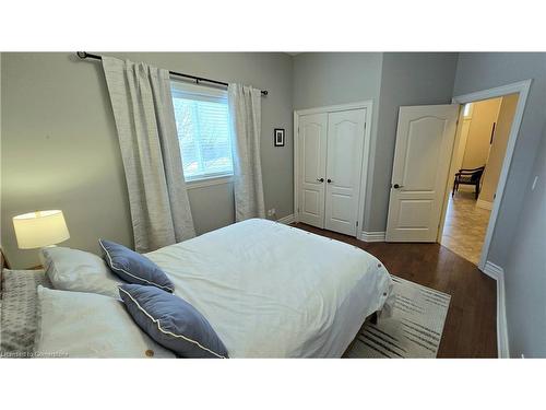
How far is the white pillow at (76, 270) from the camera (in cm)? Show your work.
Edge pixels: (43, 267), (120, 281)
Physical size ≈ 38.4 cm
Size in the image = √((120 − 43)² + (281 − 267)²) = 78 px
Focal length ≈ 210 px
Distance = focal length × physical size ÷ size in the image = 210 × 38.4 ÷ 78 = 103.4 cm
